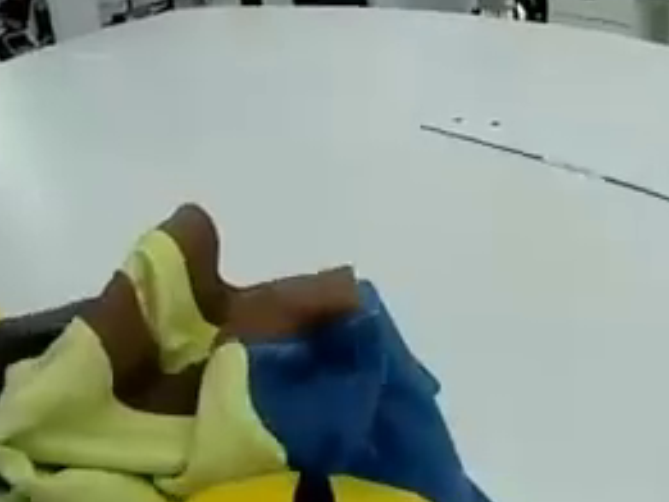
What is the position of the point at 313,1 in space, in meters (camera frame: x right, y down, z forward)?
(-0.094, -1.303, 2.612)

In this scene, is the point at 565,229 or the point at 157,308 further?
the point at 565,229

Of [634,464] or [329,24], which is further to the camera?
[329,24]

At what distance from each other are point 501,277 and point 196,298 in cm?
17.3

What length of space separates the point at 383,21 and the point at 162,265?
39.35 inches

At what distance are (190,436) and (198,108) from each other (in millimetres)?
530

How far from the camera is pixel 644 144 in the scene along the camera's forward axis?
1.349 ft

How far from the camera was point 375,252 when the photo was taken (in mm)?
313

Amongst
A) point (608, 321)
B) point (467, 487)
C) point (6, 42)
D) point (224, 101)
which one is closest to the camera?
point (467, 487)

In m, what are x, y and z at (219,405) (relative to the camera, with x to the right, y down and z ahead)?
(-0.029, 0.040, 0.134)

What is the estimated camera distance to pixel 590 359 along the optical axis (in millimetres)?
221

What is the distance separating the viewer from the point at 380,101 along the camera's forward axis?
557 millimetres

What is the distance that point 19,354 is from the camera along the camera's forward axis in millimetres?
185

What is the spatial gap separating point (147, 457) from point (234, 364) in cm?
3.5

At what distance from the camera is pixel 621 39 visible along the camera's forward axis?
2.598 feet

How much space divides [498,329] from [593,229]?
118mm

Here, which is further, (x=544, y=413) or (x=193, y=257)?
(x=544, y=413)

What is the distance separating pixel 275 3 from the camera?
310.3 centimetres

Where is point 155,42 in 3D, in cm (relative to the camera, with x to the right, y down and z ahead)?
(-41.7, -48.8, 115.0)

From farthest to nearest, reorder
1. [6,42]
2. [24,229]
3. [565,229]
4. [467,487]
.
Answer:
[6,42] → [24,229] → [565,229] → [467,487]

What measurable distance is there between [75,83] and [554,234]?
2.835 ft

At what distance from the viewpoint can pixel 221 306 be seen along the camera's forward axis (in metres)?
0.177

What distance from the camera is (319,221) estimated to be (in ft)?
1.144
